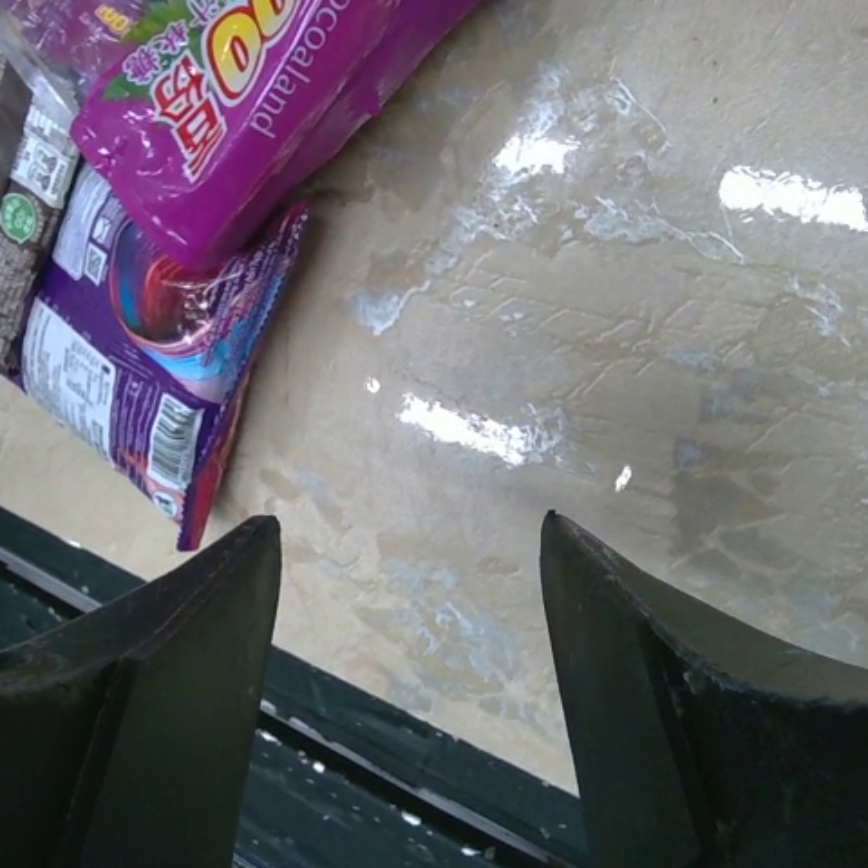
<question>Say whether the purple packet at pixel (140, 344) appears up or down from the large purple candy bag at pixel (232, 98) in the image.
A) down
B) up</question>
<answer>A</answer>
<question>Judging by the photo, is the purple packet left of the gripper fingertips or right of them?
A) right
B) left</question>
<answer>B</answer>
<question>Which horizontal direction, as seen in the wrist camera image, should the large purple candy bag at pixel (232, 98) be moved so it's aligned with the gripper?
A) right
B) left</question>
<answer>A</answer>
